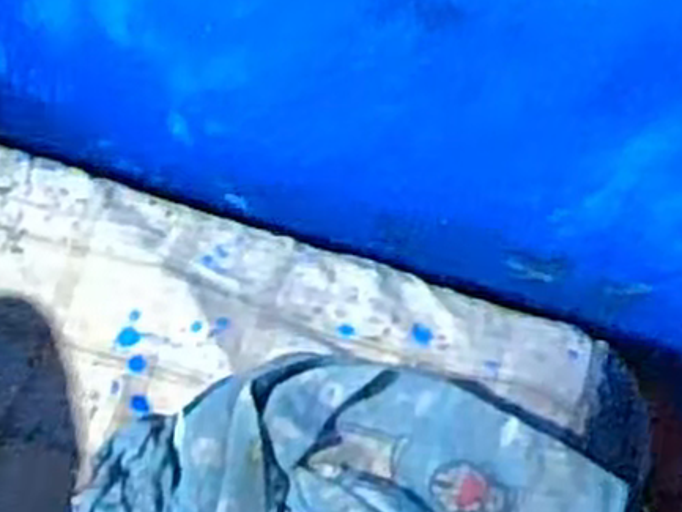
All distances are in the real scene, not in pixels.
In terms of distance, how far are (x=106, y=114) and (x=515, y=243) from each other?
0.264 m

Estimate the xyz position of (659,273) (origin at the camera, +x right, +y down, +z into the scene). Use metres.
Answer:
(0.189, 0.011, 0.770)

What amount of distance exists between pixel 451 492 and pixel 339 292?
0.133m

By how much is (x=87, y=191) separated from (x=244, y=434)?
0.195 metres

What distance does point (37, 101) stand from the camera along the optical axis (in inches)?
30.37

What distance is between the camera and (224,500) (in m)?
0.602

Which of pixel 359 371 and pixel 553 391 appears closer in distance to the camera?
pixel 359 371

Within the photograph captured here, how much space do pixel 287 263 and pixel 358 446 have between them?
128mm

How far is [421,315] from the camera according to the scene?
709mm

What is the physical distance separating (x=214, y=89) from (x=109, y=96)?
71 mm

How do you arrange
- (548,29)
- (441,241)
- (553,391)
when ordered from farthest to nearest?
(441,241), (553,391), (548,29)

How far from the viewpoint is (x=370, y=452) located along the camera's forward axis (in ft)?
2.103

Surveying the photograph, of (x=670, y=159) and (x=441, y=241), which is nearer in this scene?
(x=670, y=159)

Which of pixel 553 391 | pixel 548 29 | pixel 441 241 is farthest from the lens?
pixel 441 241

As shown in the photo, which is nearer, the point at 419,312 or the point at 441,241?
the point at 419,312

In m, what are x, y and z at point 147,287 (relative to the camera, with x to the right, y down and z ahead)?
(-0.106, 0.017, 0.681)

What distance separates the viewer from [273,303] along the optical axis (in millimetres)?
697

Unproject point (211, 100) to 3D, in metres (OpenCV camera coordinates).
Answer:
(-0.076, -0.092, 0.745)

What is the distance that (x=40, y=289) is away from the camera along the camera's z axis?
688 mm

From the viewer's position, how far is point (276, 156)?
2.537 feet

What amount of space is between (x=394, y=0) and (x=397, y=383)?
0.634 ft

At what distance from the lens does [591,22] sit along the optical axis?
0.611 m

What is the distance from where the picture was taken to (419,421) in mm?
649
